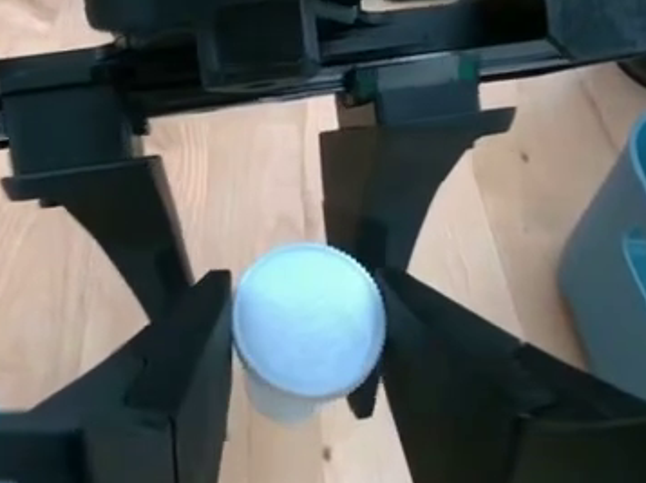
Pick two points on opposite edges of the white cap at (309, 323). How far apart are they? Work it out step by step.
Physical size: about 2.6 cm
Edges: (309, 243), (309, 398)
Size in pixels = 398 - 243 = 155 px
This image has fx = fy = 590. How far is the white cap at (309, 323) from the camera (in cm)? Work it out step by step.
Depth = focal length * physical size / size in pixels = 590 * 2.6 / 155 = 9.9 cm
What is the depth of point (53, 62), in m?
0.118
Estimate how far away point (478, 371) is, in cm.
6.6
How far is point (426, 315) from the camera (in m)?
0.083
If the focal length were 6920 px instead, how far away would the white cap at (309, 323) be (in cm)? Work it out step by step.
Depth = focal length * physical size / size in pixels = 6920 * 2.6 / 155 = 116.1 cm
